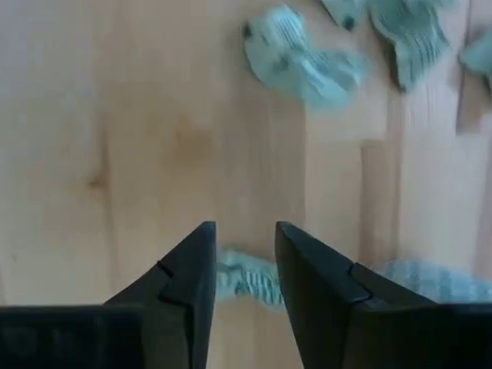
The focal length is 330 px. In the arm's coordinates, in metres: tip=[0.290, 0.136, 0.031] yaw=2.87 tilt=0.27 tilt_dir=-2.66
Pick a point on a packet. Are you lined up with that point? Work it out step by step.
Packet: at (249, 279)
Where the gripper would land: (226, 209)
Offset right in the picture ≈ 0.008 m
Offset up in the picture ≈ -0.030 m
Picture right, in the arm's axes = (cos(yaw), sin(yaw)) = (cos(2.87), sin(2.87)) = (-0.963, 0.268)
Picture up, in the arm's axes = (-sin(yaw), cos(yaw)) = (-0.268, -0.963)
Move = offset right × picture right + offset up × picture up = 0.008 × (-0.963, 0.268) + (-0.030) × (-0.268, -0.963) = (0.000, 0.031) m
Target = tip + move = (0.290, 0.136) + (0.000, 0.031) = (0.290, 0.167) m
Distance to move = √(0.000² + 0.031²) = 0.031 m
Lined up (within 0.02 m)? 0.031 ≥ 0.02, so no
